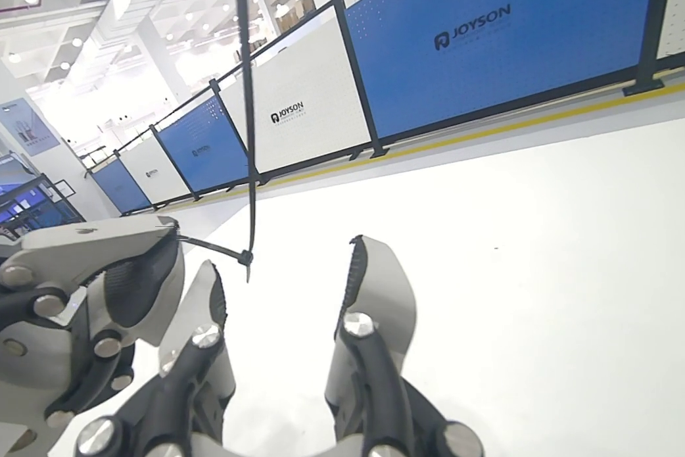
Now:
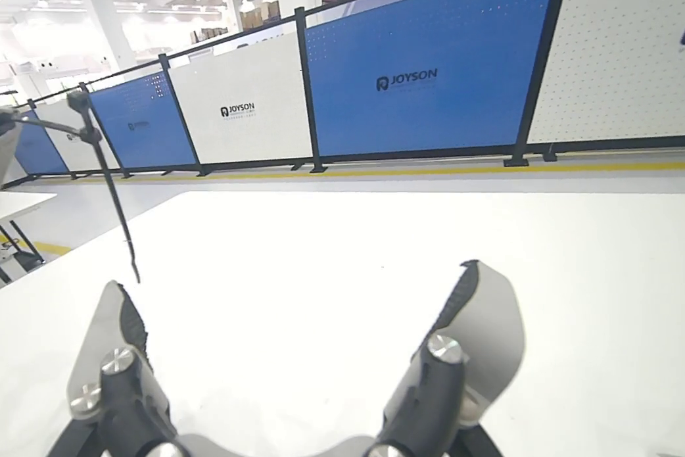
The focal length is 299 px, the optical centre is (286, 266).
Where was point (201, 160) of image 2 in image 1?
[259, 170]
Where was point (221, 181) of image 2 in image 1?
[281, 186]
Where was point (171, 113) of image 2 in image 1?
[227, 132]
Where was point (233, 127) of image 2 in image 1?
[285, 130]
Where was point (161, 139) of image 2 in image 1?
[221, 158]
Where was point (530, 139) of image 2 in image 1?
[662, 52]
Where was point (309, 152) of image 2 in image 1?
[366, 137]
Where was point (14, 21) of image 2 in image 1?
[95, 88]
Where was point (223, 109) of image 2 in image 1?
[273, 115]
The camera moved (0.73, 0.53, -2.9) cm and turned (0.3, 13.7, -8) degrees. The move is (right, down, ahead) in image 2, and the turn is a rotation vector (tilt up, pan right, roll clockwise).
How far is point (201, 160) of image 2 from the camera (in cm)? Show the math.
Same point in image 1: (259, 170)
Lens distortion: small
Without the rotation = (259, 170) rotated by (-0.3, -13.7, 8) degrees = (199, 159)
Disparity in x = 199 − 201 = -2 px, too small to triangulate
Depth ≈ 304.1 cm
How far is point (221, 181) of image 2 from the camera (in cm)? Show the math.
Same point in image 1: (281, 186)
Lens distortion: small
Without the rotation = (281, 186) rotated by (-0.3, -13.7, 8) degrees = (220, 180)
Disparity in x = 220 − 221 = -1 px, too small to triangulate
Depth ≈ 272.1 cm
